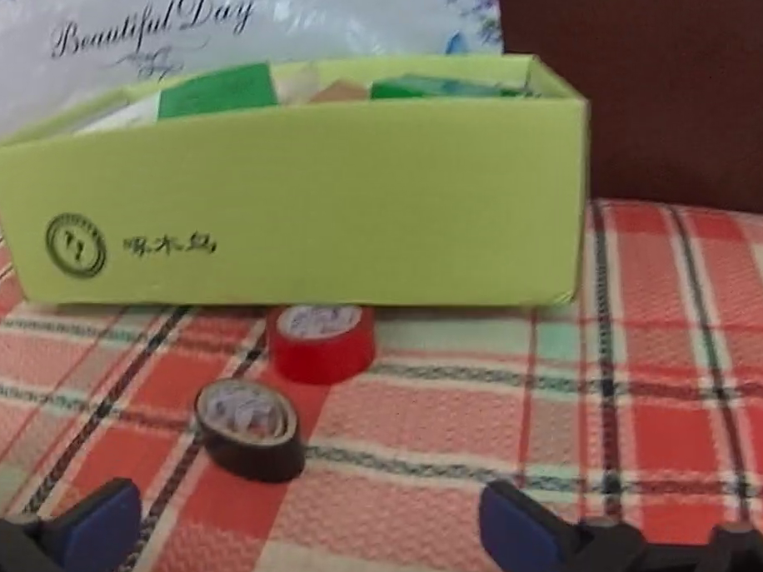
will need to grip the black tape roll, how wide is it
(Unit: cm) Leave out the unit.
Answer: 3.6
I want to know how far the plaid sheet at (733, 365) is from the camera. (Unit: cm) Leave out the unit.
Answer: 22.1
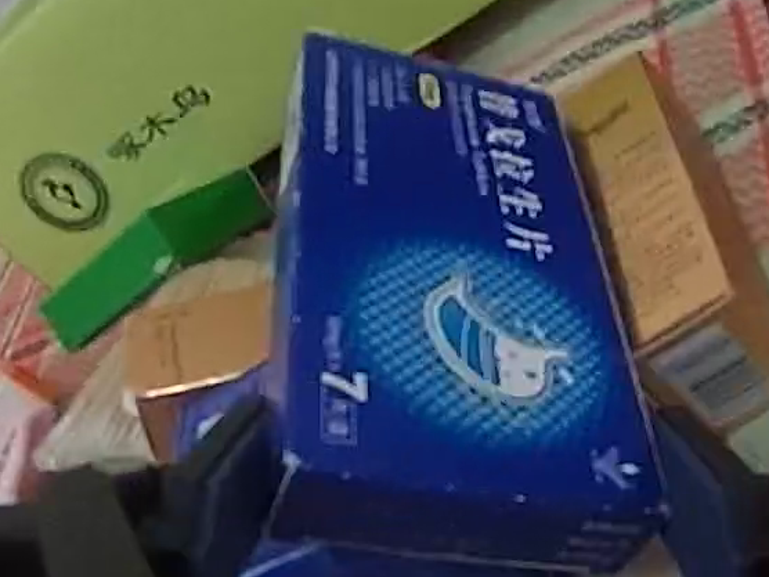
will need to grip the blue box at (452, 390), how wide is it
(Unit: cm) Leave out the unit.
Answer: 5.0
I want to know how far the blue box at (452, 390) is from the camera. (Unit: cm) Leave out the unit.
Answer: 13.0
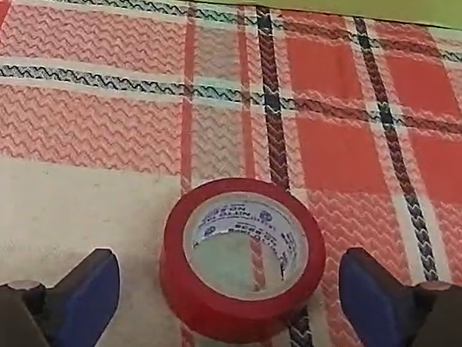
will need to grip the red tape roll, how wide is it
(Unit: cm) Leave out the unit.
Answer: 4.5
I want to know how far the red tape roll is from the camera. (Unit: cm) Leave out the unit.
Answer: 17.2
